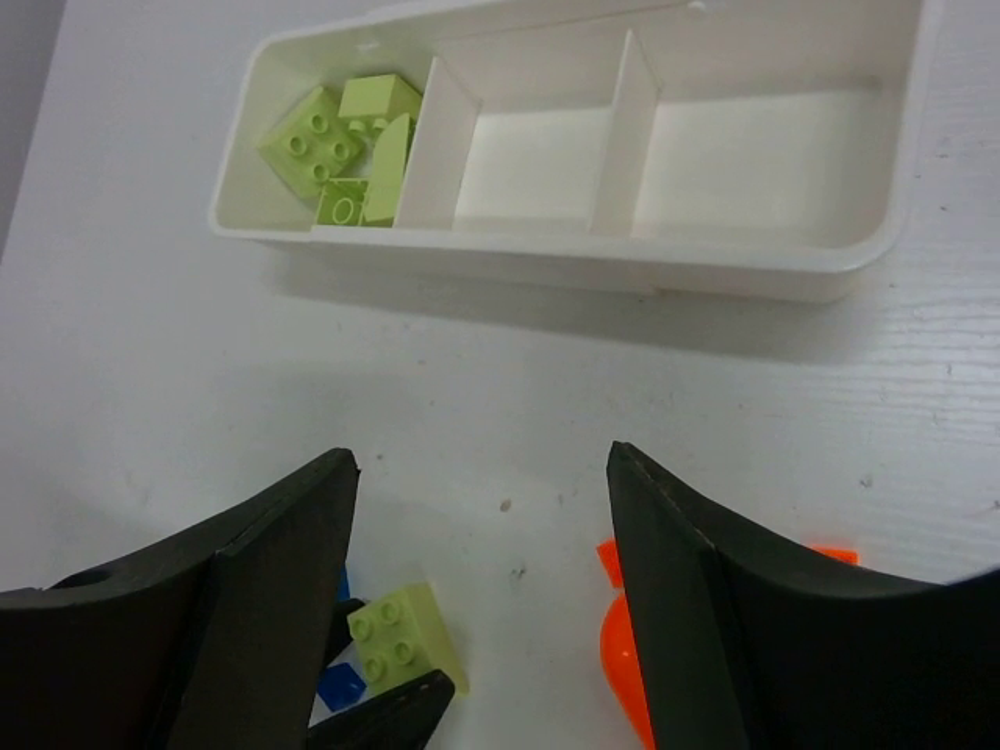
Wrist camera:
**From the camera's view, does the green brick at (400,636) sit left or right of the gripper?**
Left.

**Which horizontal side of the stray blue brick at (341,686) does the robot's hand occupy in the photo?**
Right.

